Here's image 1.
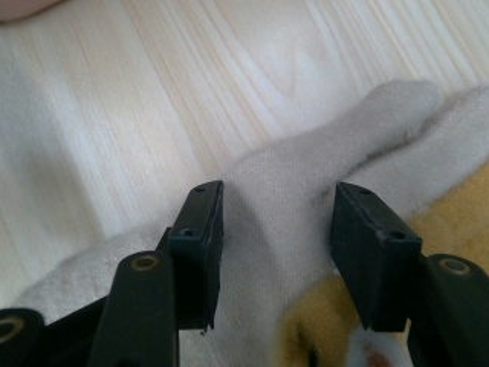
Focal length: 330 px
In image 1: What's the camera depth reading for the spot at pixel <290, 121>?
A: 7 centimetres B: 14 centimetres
B: 14 centimetres
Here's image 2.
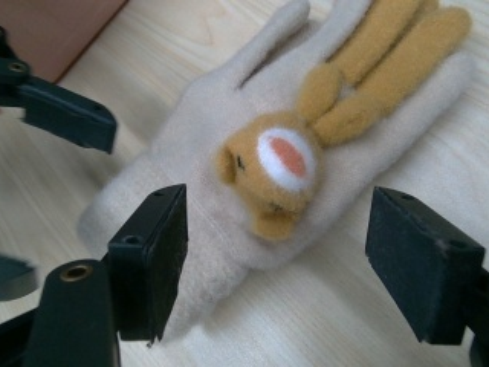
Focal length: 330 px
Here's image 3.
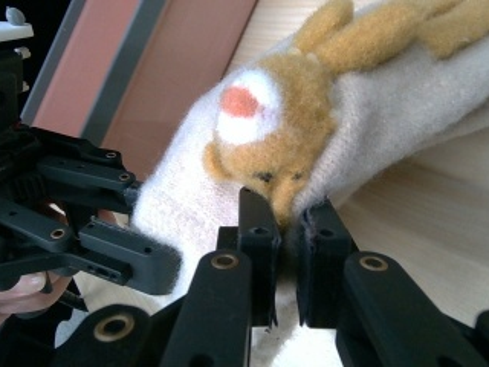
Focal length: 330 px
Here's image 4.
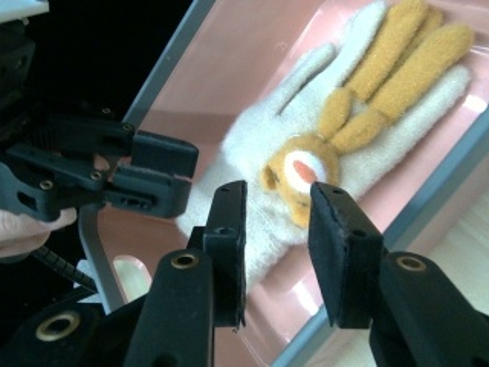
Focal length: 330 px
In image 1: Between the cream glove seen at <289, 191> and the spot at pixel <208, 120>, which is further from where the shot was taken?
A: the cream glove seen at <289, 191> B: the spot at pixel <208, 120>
B: the spot at pixel <208, 120>
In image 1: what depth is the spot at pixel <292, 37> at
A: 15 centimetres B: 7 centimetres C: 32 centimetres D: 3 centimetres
A: 15 centimetres
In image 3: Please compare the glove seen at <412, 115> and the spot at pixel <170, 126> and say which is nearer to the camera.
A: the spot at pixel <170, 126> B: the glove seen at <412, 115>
B: the glove seen at <412, 115>
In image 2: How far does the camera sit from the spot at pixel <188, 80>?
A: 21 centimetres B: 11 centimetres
A: 21 centimetres
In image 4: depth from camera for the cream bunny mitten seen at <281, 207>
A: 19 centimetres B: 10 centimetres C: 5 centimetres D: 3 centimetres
A: 19 centimetres
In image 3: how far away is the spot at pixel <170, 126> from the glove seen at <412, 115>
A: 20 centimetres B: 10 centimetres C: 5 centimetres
A: 20 centimetres
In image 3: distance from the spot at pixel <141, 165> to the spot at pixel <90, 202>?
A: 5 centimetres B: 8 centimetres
B: 8 centimetres
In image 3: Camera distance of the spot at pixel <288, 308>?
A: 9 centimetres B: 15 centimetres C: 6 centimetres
A: 9 centimetres
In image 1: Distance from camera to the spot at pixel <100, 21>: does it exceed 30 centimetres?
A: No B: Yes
A: No
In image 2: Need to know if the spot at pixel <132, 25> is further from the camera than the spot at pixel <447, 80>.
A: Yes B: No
A: Yes
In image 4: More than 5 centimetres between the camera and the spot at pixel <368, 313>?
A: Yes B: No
A: Yes
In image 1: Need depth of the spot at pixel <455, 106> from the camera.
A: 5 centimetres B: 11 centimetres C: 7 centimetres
B: 11 centimetres
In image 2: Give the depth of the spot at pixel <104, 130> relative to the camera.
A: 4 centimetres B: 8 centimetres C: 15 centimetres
C: 15 centimetres
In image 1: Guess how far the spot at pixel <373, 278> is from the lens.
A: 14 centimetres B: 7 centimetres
B: 7 centimetres
